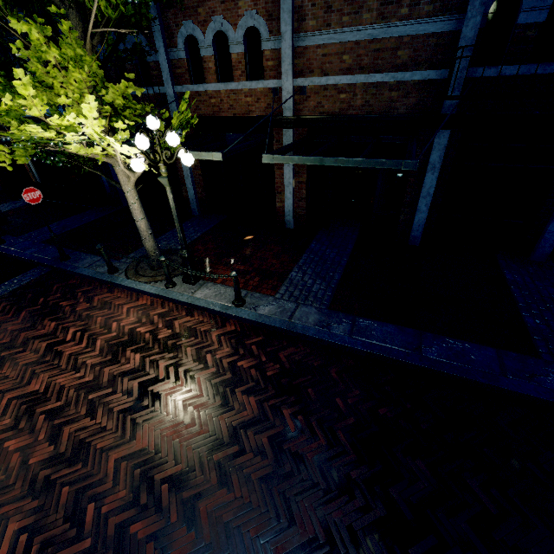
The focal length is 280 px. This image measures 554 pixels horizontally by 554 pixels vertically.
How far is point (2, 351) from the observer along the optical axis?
5566mm

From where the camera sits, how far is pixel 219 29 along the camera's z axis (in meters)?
7.47

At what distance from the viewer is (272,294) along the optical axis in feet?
21.6

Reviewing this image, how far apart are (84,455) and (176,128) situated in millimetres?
5651

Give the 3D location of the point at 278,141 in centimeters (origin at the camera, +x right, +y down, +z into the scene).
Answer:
(4, -413, 845)

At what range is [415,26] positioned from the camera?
601 centimetres

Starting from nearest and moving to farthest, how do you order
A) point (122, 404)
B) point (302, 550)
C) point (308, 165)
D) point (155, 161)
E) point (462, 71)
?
point (302, 550), point (122, 404), point (155, 161), point (462, 71), point (308, 165)

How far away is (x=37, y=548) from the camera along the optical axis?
3098 millimetres

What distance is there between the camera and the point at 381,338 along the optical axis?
5277 millimetres

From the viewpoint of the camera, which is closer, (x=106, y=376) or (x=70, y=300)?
(x=106, y=376)

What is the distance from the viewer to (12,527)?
128 inches

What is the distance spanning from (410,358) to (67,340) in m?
6.76

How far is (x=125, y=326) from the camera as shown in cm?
604

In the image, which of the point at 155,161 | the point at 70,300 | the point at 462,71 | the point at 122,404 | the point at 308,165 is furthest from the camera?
the point at 308,165

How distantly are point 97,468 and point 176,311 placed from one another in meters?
3.21

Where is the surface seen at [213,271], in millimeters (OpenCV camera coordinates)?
(-1732, -153, 7539)

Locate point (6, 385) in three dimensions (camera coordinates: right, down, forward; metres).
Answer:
(-4.78, 1.92, 4.89)

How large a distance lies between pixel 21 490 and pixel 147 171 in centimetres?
1080

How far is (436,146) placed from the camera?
6859 mm

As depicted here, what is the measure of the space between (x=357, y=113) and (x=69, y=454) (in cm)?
910

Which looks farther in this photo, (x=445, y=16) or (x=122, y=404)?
(x=445, y=16)

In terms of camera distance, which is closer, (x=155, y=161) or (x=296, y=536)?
(x=296, y=536)

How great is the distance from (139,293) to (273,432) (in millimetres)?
4893
